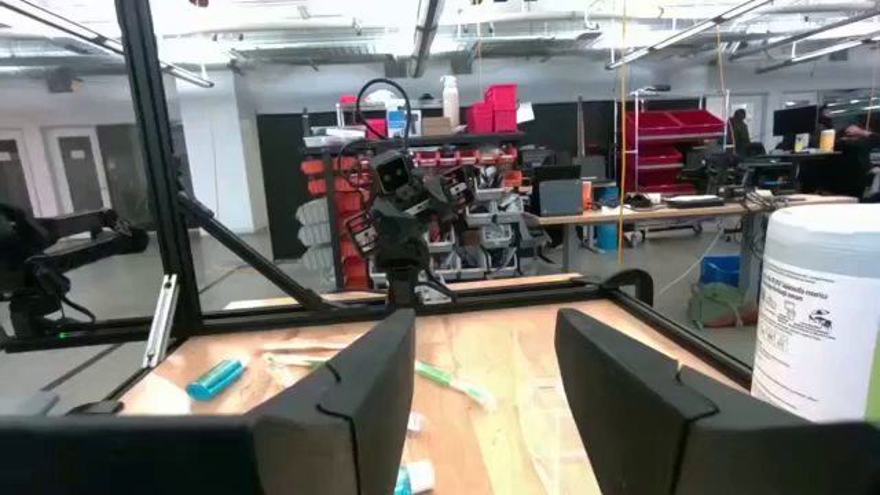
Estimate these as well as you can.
Query: Report fingertip-to-white cylindrical container @ (817,351) range.
1: 27.8 centimeters
2: 88.4 centimeters
3: 40.9 centimeters
4: 60.1 centimeters
Result: 1: 27.8 centimeters
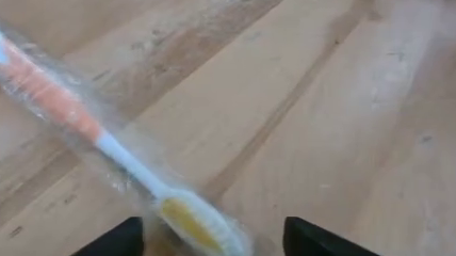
Query: Report fingertip-to-toothbrush range.
Result: 1.2 centimeters
